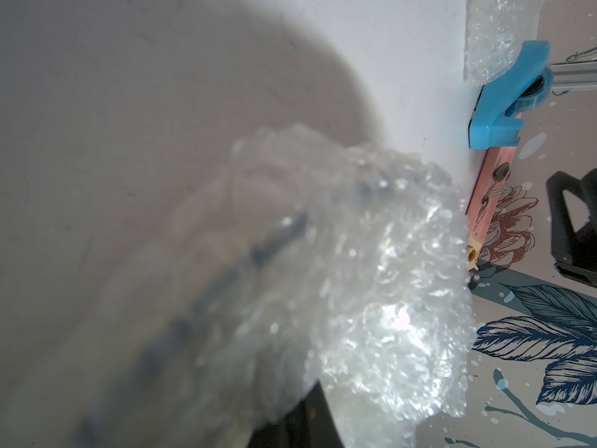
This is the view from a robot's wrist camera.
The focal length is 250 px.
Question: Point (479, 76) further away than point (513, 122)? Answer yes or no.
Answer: no

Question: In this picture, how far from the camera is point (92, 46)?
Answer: around 4.3 centimetres

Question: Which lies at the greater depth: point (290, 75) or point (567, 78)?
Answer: point (567, 78)

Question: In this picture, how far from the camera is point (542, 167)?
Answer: around 61.4 centimetres

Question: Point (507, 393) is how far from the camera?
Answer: around 62.0 centimetres

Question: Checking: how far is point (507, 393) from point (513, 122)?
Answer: around 65.9 centimetres

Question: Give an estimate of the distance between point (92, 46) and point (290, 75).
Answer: around 4.8 centimetres

